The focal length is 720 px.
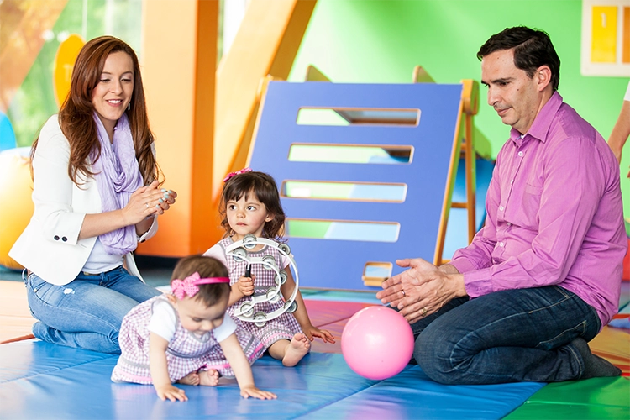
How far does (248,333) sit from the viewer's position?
252 cm

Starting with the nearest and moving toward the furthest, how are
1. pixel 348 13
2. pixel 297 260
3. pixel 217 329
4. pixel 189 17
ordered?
1. pixel 217 329
2. pixel 297 260
3. pixel 189 17
4. pixel 348 13

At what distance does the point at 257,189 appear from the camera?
265 centimetres

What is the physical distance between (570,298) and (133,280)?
1685mm

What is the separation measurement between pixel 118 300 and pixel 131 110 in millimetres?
787

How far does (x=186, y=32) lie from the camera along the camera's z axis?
5.61 meters

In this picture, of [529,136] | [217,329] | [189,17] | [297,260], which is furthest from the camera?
[189,17]

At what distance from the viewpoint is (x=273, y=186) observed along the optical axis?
270 cm

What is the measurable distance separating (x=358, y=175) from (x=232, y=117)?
89.3 inches

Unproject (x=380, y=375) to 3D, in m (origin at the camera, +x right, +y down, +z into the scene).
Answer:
(0.21, 0.52, 2.28)

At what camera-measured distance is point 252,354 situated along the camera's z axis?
99.0 inches

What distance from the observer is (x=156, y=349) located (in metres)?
2.05

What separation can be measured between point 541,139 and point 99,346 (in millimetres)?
1754

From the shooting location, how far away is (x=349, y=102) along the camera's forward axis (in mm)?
4922

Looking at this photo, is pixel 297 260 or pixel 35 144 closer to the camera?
pixel 35 144

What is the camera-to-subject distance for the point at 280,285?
2.63 meters

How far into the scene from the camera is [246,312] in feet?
8.51

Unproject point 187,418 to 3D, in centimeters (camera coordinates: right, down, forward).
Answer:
(-32, 53, 183)

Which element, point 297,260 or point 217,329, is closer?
point 217,329

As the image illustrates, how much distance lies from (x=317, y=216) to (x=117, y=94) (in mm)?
2042

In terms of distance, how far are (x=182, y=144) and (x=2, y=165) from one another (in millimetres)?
1320

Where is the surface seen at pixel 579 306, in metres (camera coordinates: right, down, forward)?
(0.85, 0.31, 2.31)

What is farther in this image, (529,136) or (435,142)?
(435,142)
